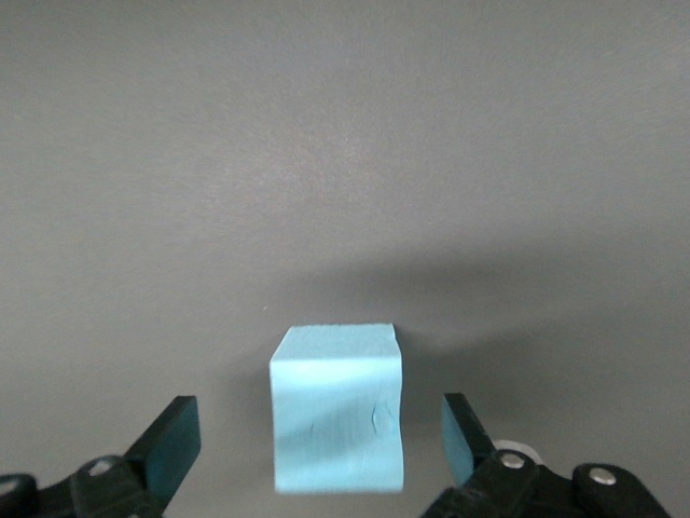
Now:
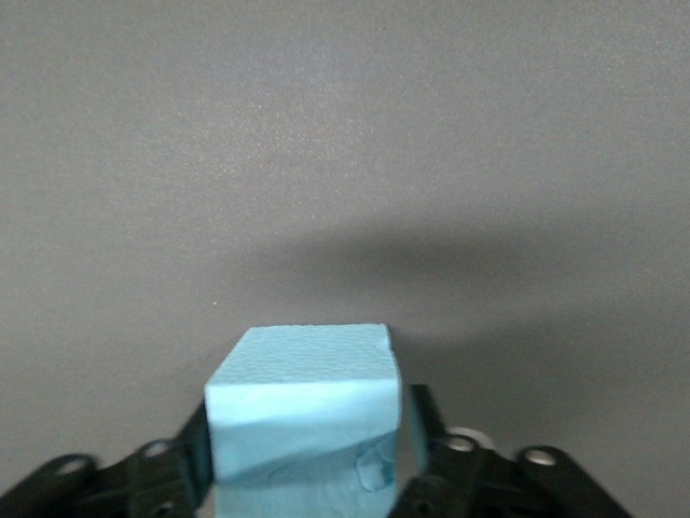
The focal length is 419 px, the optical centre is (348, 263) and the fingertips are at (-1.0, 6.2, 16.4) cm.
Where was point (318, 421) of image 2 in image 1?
[346, 386]
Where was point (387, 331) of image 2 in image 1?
[394, 329]
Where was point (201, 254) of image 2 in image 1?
[254, 271]
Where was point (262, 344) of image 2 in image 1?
[302, 337]
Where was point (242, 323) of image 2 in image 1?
[285, 323]
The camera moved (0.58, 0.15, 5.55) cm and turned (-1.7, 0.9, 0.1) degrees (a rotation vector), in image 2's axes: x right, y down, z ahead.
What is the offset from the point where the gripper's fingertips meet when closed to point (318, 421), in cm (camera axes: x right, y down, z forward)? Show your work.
Match in image 1: (346, 386)
Lens distortion: small
Without the rotation = (346, 386) rotated by (1.7, -0.9, -0.1) degrees = (340, 373)
Disparity in y = 373 - 421 = -48 px
Pixels from centre = 373 - 263 = 110 px
Depth = (focal length * move down - pixels from centre * move ahead) / disparity = (419 * 0.15 - 110 * 5.55) / (-48) = (62.85 - 610.5) / (-48) = -547.65 / (-48) = 11.4 cm
Right of the camera = (x - centre x) * depth / focal length = (318 - 348) * 11.4 / 419 = -0.8 cm
Down from the camera = (y - centre y) * depth / focal length = (421 - 263) * 11.4 / 419 = 4.3 cm
From the fingertips = (right, down, depth) - fingertips = (-0.8, 4.3, 11.4) - (-1.0, 6.2, 16.4) = (0.2, -1.9, -5.0) cm
Would the fingertips close on that exact spot? no
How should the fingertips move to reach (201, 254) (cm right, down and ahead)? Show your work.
Match in image 1: (254, 271)
Lens distortion: small
Without the rotation = (254, 271) rotated by (1.7, -0.9, -0.1) degrees = (247, 259)
Disparity in x = 247 - 201 = 46 px
Pixels from centre = 247 - 348 = -101 px
Depth = (focal length * move right - pixels from centre * move ahead) / disparity = (419 * 0.58 - (-101) * 5.55) / 46 = (243.02 - (-560.55)) / 46 = 803.57 / 46 = 17.5 cm
Right of the camera = (x - centre x) * depth / focal length = (201 - 348) * 17.5 / 419 = -6.1 cm
Down from the camera = (y - centre y) * depth / focal length = (254 - 263) * 17.5 / 419 = -0.4 cm
From the fingertips = (right, down, depth) - fingertips = (-6.1, -0.4, 17.5) - (-1.0, 6.2, 16.4) = (-5.1, -6.6, 1.1) cm
Would the fingertips close on that exact spot? no
